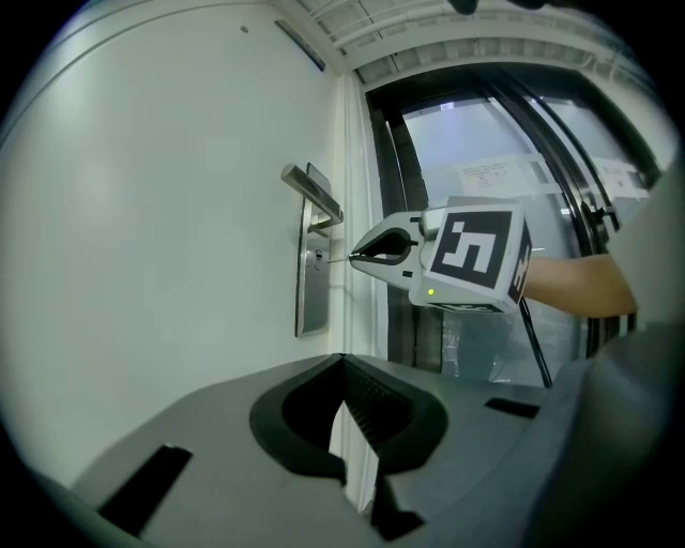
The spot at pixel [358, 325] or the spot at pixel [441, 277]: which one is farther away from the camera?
Looks like the spot at pixel [358, 325].

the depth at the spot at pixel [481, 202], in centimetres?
Approximately 9.4 cm.

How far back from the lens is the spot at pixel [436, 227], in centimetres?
Approximately 13.0 cm.

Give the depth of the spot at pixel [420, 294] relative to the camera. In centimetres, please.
I'd say 12.9 cm.

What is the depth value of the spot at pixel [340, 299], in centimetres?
30.1 cm or so.

